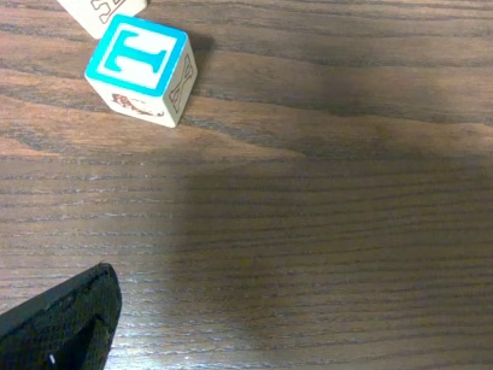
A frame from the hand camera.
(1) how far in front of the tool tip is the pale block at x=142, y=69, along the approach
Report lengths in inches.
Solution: 3.0 in
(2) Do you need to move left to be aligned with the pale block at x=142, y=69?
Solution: yes
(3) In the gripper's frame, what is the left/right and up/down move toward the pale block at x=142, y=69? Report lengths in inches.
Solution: left: 2.5 in, then up: 1.6 in
